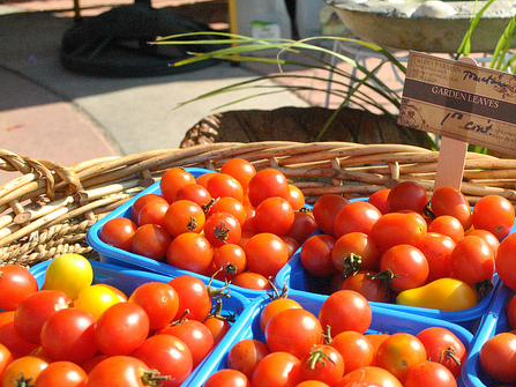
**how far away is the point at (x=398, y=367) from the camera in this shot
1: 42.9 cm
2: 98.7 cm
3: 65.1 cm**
1

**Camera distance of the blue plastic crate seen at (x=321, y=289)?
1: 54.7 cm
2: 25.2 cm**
1

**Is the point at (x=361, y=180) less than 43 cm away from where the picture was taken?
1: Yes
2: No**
2

